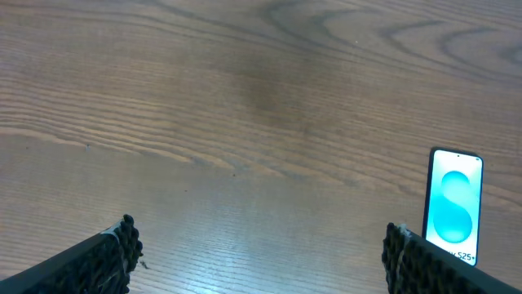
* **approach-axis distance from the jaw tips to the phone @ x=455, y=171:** 258 millimeters
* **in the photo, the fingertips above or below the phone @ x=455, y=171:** below
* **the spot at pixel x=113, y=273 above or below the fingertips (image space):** below
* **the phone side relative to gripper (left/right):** right
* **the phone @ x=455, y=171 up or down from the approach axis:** down
